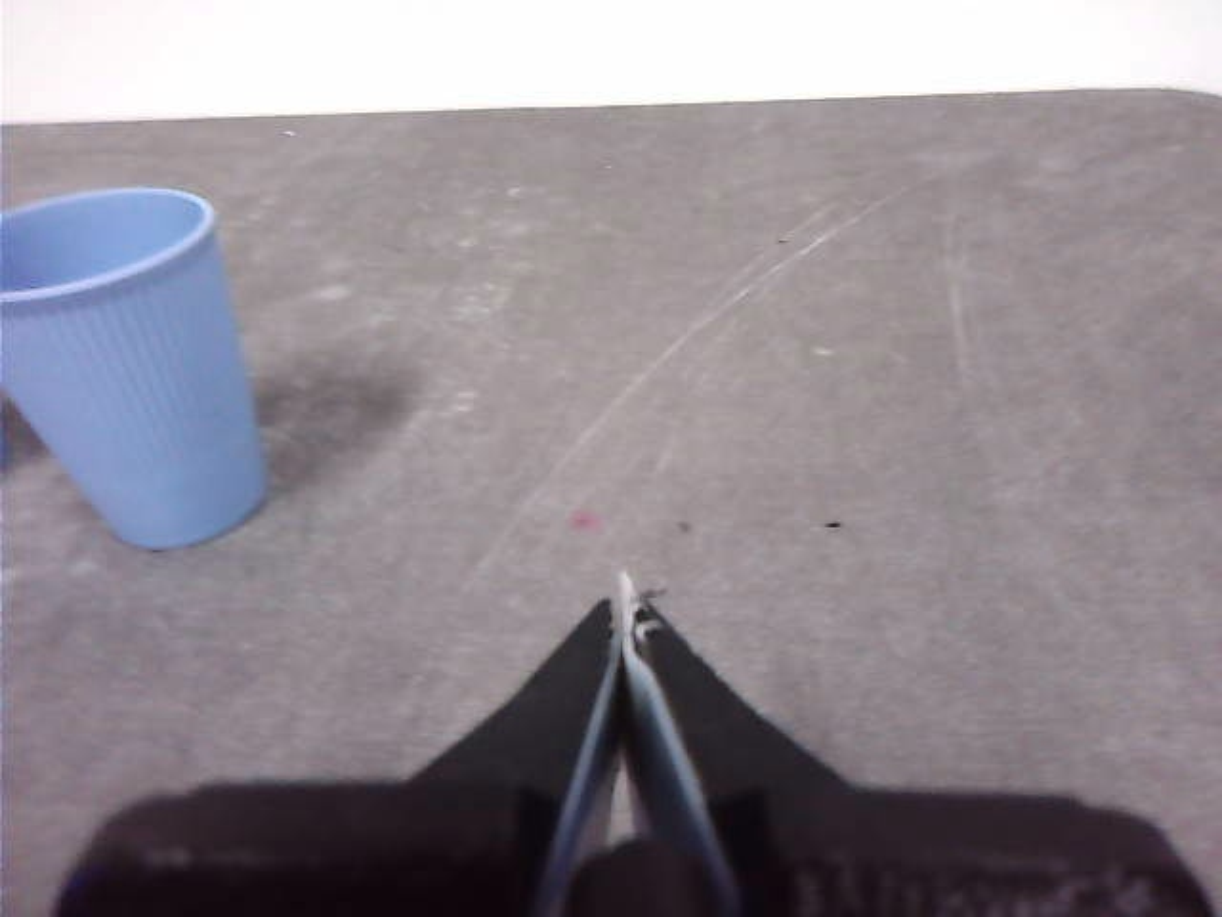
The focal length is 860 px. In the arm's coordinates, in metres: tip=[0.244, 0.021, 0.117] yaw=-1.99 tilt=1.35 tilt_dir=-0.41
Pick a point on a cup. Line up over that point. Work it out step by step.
Cup: pixel (121, 354)
Going straight down, the gripper lands: below the picture
Offset right in the picture ≈ -0.149 m
Offset up in the picture ≈ 0.132 m
Picture right, in the arm's axes = (cos(yaw), sin(yaw)) = (cos(-1.99), sin(-1.99)) = (-0.407, -0.913)
Picture up, in the arm's axes = (-sin(yaw), cos(yaw)) = (0.913, -0.407)
Move = offset right × picture right + offset up × picture up = -0.149 × (-0.407, -0.913) + 0.132 × (0.913, -0.407) = (0.181, 0.082) m
Target = tip + move = (0.244, 0.021) + (0.181, 0.082) = (0.425, 0.103) m
Distance to move = √(0.181² + 0.082²) = 0.199 m
Lined up to begin with (within 0.02 m)? 0.199 ≥ 0.02, so no
